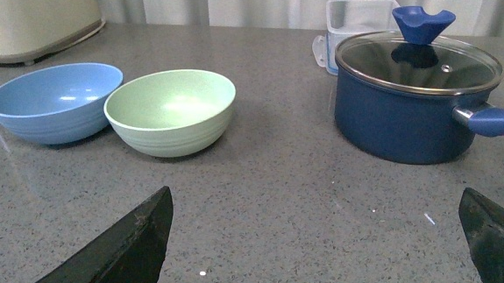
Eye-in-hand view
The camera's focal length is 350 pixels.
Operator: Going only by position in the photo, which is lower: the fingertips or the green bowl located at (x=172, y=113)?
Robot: In the photo, the fingertips appear lower than the green bowl located at (x=172, y=113).
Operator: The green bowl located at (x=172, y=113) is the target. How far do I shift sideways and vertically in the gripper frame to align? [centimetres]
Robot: The sideways and vertical offset from the gripper's axis to the green bowl located at (x=172, y=113) is 14 centimetres left and 14 centimetres down.
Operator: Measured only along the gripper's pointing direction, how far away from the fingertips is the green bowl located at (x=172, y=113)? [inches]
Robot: Still 12 inches.
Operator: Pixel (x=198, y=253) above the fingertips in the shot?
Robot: No.
